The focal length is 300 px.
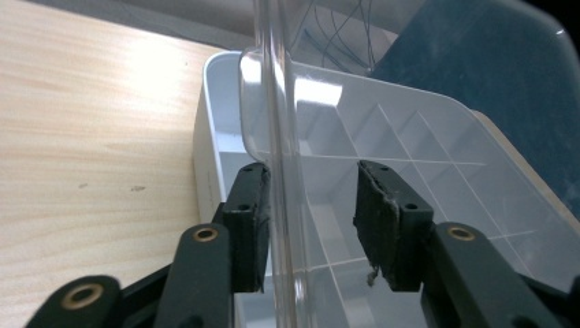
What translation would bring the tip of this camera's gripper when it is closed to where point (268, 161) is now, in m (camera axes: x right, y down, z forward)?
(-0.017, -0.008, -0.007)

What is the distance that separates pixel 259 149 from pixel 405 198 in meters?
0.06

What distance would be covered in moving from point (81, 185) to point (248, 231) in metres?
0.18

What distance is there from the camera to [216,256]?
6.0 centimetres

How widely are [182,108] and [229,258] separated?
24.0 centimetres

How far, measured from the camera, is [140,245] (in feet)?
0.62

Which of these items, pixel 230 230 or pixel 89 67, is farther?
pixel 89 67

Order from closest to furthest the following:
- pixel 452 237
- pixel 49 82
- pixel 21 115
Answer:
pixel 452 237, pixel 21 115, pixel 49 82

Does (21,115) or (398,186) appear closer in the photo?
(398,186)

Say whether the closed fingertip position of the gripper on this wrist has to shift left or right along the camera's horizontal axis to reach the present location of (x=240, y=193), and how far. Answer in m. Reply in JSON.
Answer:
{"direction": "left", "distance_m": 0.023}

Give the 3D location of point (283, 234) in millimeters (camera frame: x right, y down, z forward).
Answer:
(-2, 22, 93)

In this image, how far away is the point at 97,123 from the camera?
228mm

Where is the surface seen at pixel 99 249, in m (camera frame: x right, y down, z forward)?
(-0.115, 0.051, 0.178)

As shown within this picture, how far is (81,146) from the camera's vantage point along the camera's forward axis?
8.32 inches

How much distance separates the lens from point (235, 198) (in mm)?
78

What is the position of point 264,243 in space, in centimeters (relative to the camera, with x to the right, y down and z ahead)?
(-0.7, 2.2, 8.3)

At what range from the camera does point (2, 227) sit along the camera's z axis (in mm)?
165

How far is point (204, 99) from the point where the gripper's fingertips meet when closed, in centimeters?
10.8

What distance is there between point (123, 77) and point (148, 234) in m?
0.15

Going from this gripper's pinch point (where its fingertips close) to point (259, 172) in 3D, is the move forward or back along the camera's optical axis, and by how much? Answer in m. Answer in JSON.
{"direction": "back", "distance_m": 0.019}

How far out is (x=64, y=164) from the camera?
0.654 ft

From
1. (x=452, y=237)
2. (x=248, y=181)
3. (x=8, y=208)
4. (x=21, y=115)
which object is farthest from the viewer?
(x=21, y=115)

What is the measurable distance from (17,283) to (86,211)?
49 millimetres

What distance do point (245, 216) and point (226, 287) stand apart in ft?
0.07

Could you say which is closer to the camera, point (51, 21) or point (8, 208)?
point (8, 208)

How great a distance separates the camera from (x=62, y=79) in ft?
0.78

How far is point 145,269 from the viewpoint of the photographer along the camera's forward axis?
18.2 centimetres
